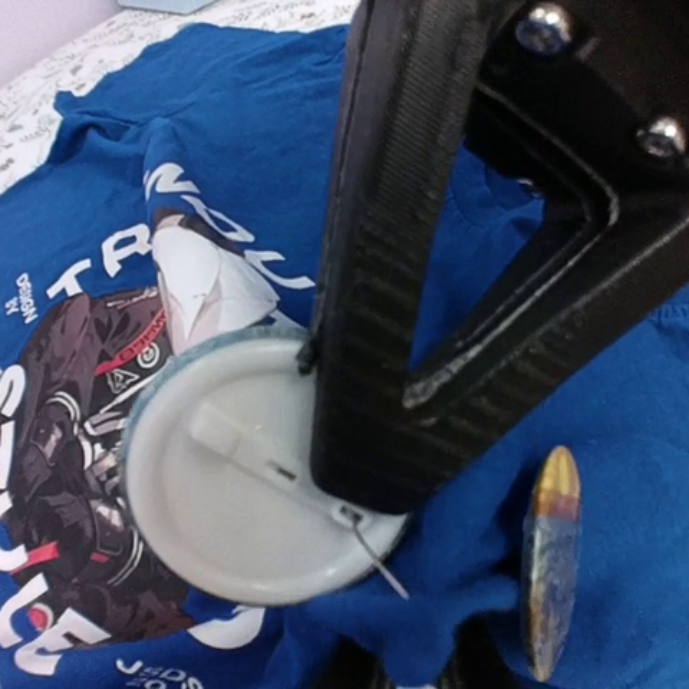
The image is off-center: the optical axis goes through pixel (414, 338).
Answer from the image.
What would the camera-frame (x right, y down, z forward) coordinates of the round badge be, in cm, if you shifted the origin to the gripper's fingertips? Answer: [-2.6, -3.0, -3.4]
